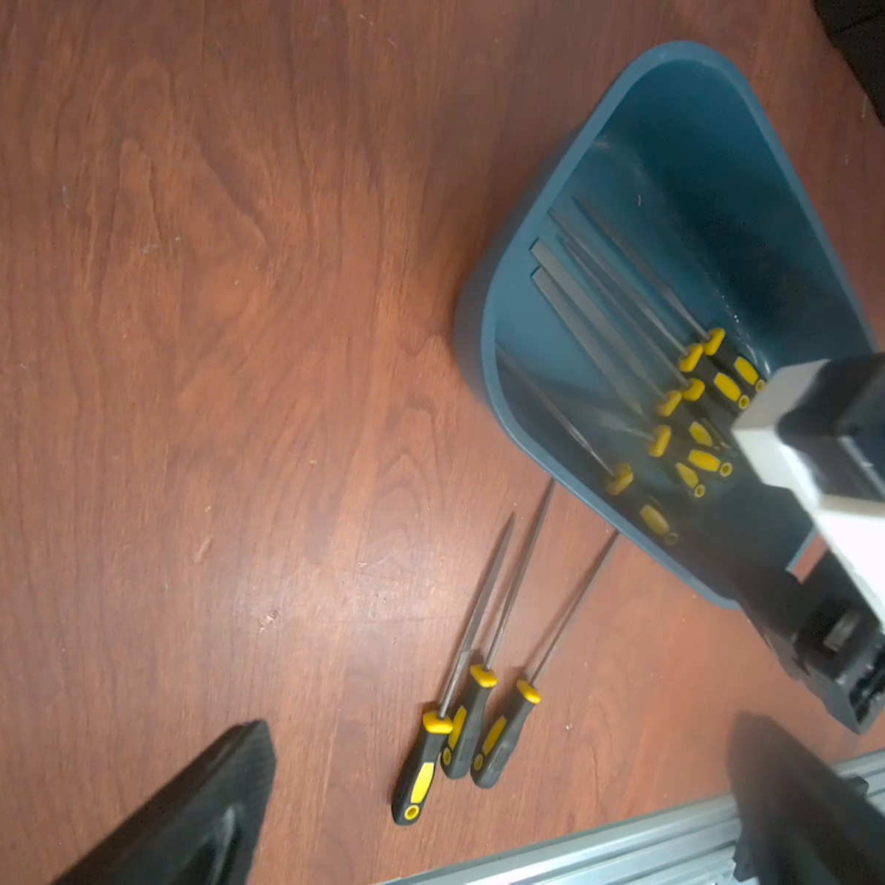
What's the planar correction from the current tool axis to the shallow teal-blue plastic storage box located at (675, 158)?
8 cm to the right and 10 cm up
